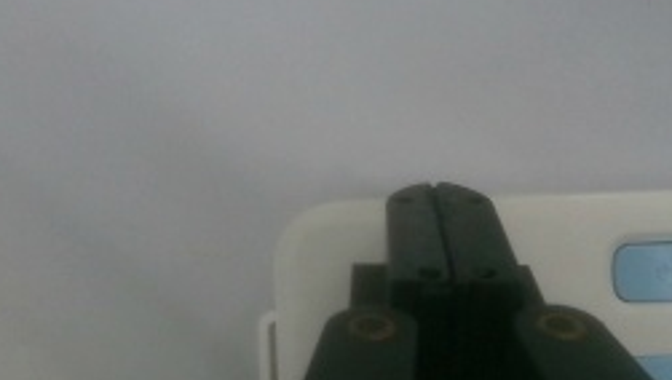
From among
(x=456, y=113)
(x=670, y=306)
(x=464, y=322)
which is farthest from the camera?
(x=456, y=113)

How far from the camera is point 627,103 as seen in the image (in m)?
0.136

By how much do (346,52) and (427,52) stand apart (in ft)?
0.064

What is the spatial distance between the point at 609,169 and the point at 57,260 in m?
0.138

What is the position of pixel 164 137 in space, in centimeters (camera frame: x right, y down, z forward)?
(-4.2, -1.3, 14.7)

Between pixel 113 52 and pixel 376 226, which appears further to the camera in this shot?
pixel 113 52

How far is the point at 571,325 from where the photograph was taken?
0.071 metres

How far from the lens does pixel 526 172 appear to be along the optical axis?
13.9cm

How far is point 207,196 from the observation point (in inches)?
5.76

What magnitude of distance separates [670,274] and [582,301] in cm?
1.8

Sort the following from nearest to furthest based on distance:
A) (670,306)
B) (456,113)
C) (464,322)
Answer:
(464,322) → (670,306) → (456,113)

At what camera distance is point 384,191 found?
0.142 meters

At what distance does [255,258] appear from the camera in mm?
145

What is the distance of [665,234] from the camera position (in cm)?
10.7

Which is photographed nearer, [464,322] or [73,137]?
[464,322]

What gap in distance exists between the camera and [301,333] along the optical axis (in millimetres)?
115

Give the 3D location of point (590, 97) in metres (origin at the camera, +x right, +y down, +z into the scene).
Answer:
(0.062, -0.022, 0.137)

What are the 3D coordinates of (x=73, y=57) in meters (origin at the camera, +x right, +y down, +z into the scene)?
(-0.065, -0.033, 0.149)

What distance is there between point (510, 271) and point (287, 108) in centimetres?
8.1

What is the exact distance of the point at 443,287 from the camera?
79 millimetres

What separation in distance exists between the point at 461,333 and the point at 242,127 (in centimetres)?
8.6
